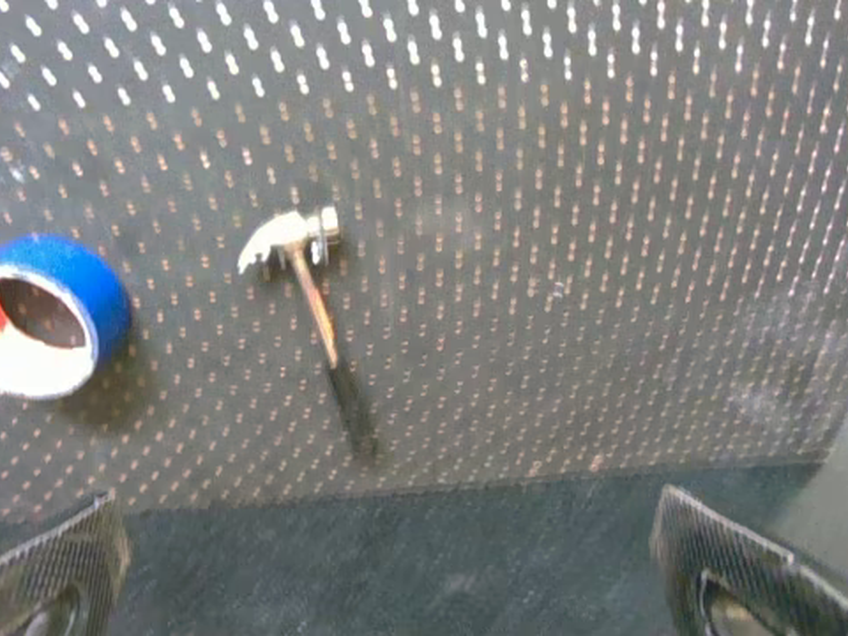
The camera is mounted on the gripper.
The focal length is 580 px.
Moving straight along its axis, the tool tip reaches the level of the hammer at pixel (x=294, y=235) after 265 millimetres.
With the gripper as reference, the hammer at pixel (x=294, y=235) sits to the left.
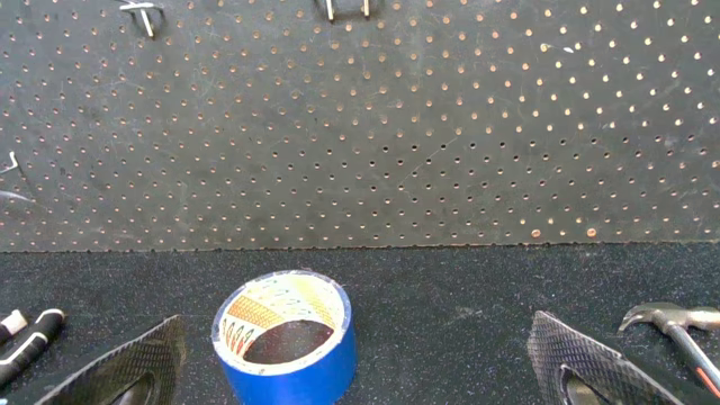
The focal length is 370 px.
Moving straight along its axis, the tool tip reaches the level of the tape roll at pixel (x=284, y=336) after 131 millimetres.
With the gripper as reference, the tape roll at pixel (x=284, y=336) sits to the left.
